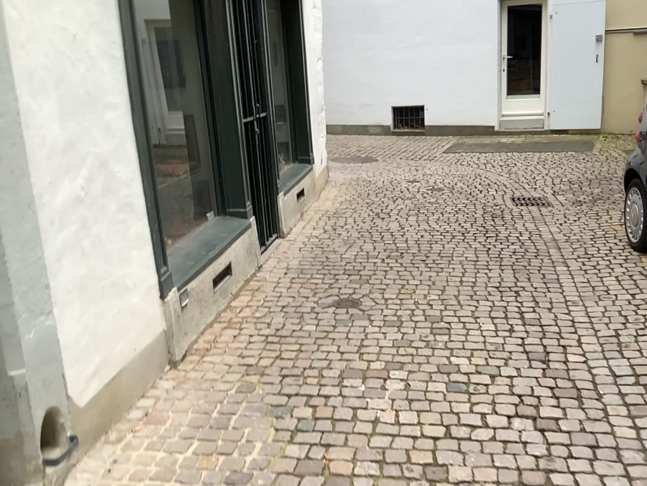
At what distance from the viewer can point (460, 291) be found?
190 inches

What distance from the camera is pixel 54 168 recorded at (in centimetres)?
274

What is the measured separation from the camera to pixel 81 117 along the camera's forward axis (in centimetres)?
297

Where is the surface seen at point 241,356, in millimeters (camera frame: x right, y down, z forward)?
(-435, 608, 3873)

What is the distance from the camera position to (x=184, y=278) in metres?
4.04

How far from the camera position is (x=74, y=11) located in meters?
2.93

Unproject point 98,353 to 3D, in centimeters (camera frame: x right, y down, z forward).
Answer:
(-92, 45, 298)

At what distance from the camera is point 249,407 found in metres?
3.28

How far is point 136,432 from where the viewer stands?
310 centimetres

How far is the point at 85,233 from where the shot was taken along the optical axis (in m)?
2.94

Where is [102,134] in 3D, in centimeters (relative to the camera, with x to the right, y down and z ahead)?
(-94, -46, 314)

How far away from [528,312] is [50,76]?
2.97m

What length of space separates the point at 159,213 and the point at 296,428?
141 centimetres

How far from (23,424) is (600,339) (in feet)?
9.43

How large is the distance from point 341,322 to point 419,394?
107 cm

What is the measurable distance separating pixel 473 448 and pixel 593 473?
0.45 m

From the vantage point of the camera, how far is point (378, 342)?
400cm
